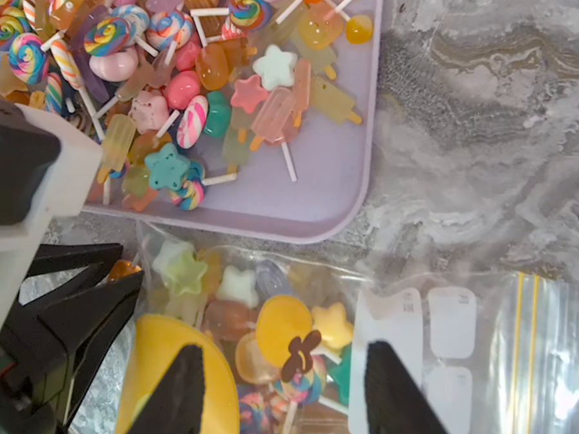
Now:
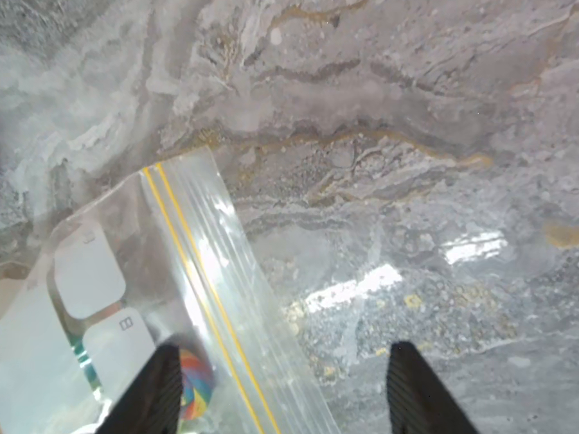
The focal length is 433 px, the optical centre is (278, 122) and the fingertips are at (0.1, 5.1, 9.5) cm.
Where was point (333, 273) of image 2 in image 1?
out of view
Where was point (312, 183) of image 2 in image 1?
out of view
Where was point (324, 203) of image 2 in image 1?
out of view
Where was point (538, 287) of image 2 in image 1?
out of view
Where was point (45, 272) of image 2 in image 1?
[420, 304]
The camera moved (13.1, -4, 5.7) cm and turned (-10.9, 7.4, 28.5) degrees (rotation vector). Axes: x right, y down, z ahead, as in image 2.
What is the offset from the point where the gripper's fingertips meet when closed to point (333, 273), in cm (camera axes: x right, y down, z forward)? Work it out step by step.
Same point in image 1: out of view, so can't triangulate
Estimated depth ≈ 16.1 cm
Right of the camera ≈ 2.1 cm
Down from the camera ≈ 5.3 cm
Offset = (right, down, depth) − fingertips = (2.1, 5.3, 16.1) − (0.1, 5.1, 9.5) = (2.0, 0.2, 6.6) cm
Between the fingers? no
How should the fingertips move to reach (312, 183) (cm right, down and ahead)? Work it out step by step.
Same point in image 1: out of view, so can't triangulate
Estimated depth ≈ 15.8 cm
Right of the camera = (x − centre x) × depth / focal length = (312 − 278) × 15.8 / 433 = 1.2 cm
Down from the camera = (y − centre y) × depth / focal length = (183 − 122) × 15.8 / 433 = 2.2 cm
Offset = (right, down, depth) − fingertips = (1.2, 2.2, 15.8) − (0.1, 5.1, 9.5) = (1.1, -2.9, 6.3) cm
Between the fingers? no
